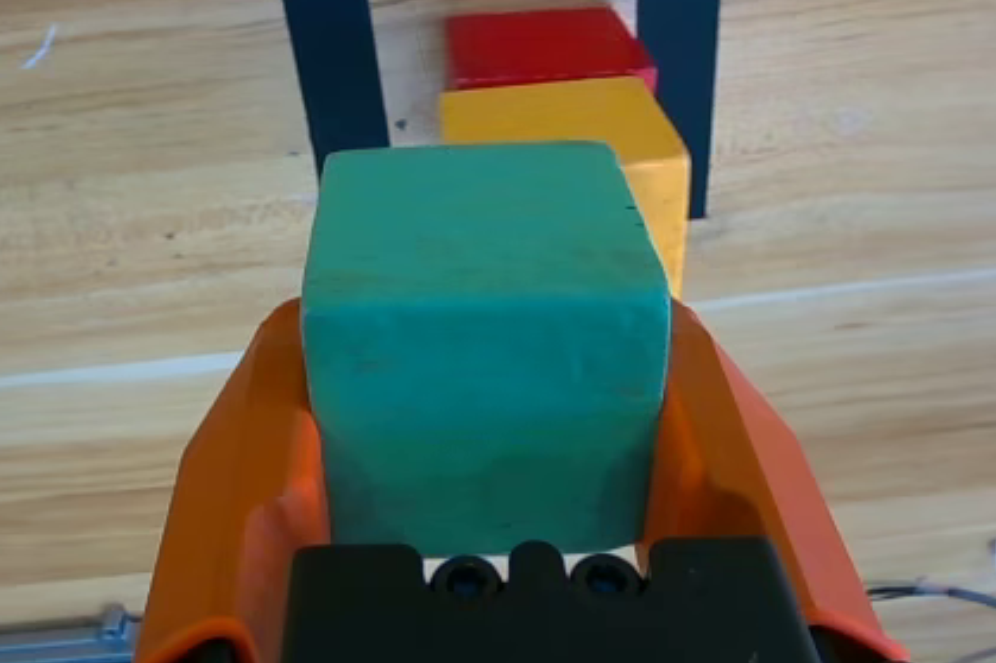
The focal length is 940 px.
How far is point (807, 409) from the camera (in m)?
0.291
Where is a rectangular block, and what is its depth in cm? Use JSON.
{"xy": [488, 291], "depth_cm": 10.3}
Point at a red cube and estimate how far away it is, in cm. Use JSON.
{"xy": [566, 43], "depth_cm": 20.1}
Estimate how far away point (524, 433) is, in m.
0.111
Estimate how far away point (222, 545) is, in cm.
9.3
